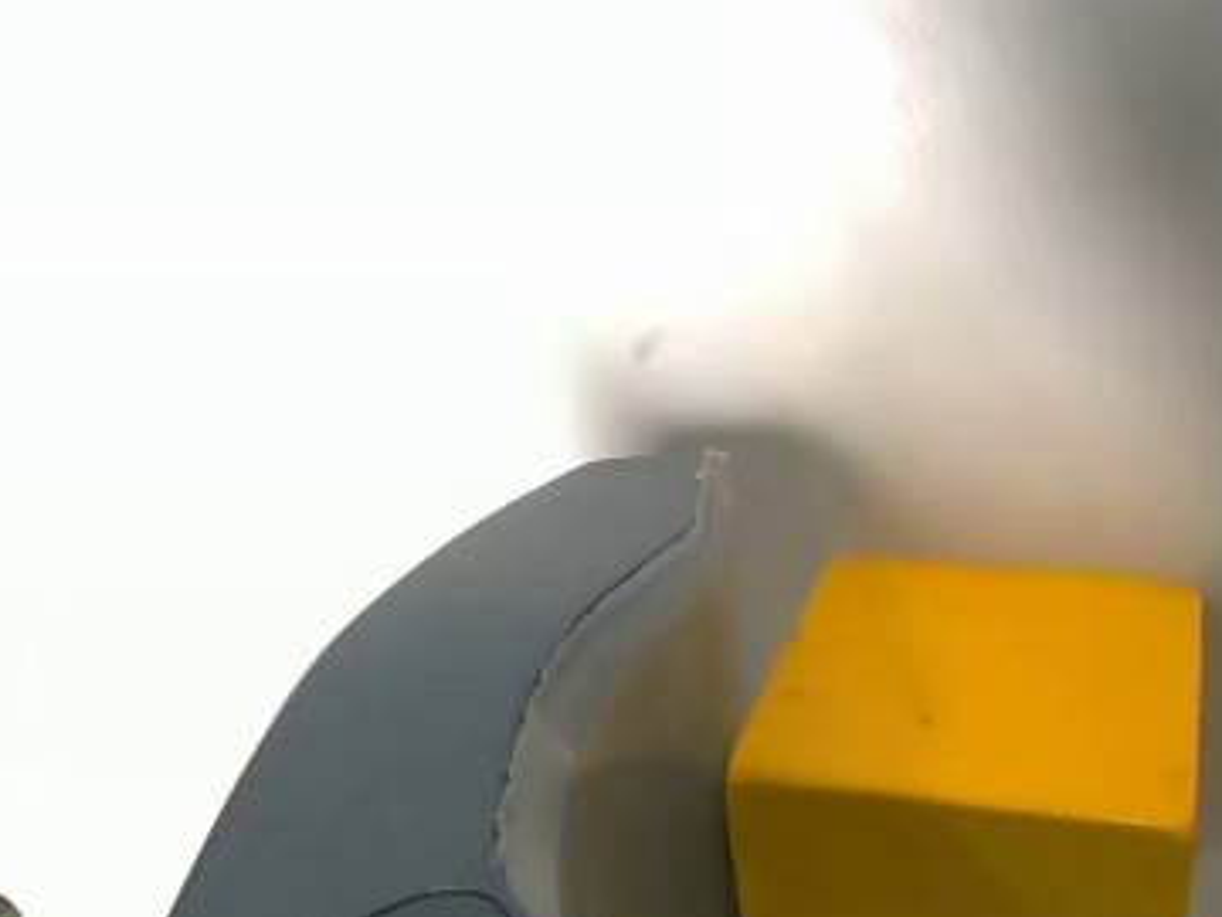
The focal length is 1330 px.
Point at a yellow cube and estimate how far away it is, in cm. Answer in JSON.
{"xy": [979, 776], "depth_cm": 11.5}
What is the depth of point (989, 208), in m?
0.126
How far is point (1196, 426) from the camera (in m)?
0.130
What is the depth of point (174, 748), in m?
0.209
